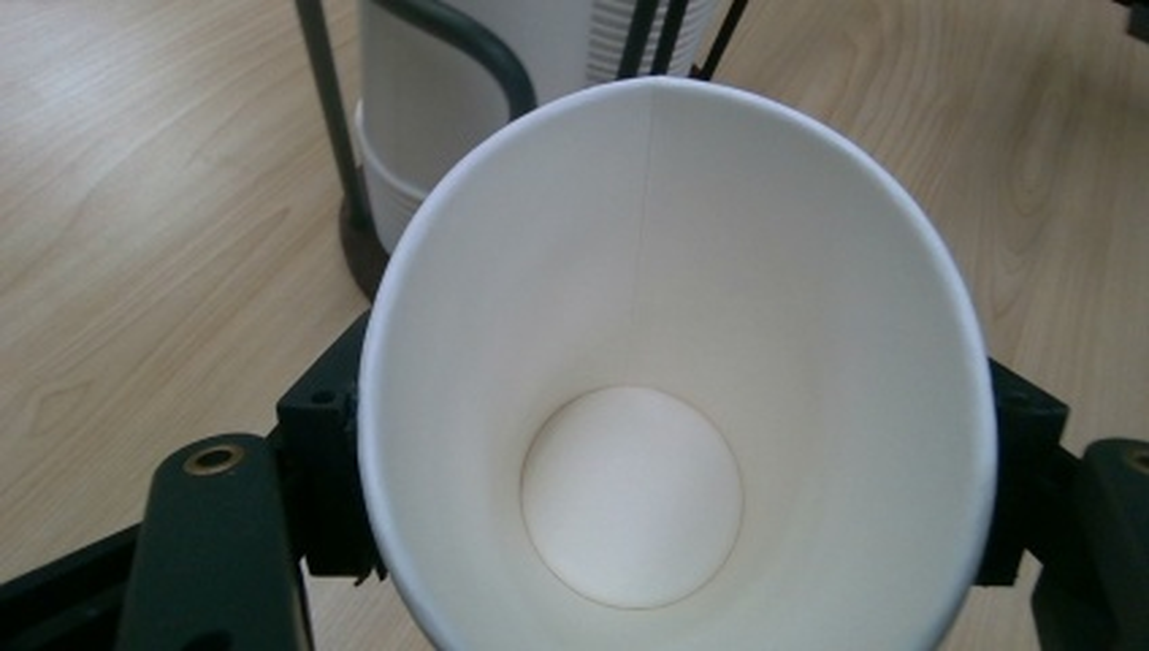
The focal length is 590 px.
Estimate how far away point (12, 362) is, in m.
0.195
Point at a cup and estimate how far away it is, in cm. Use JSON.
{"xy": [678, 394], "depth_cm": 12.5}
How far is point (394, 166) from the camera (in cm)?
17.6
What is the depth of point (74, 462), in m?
0.183
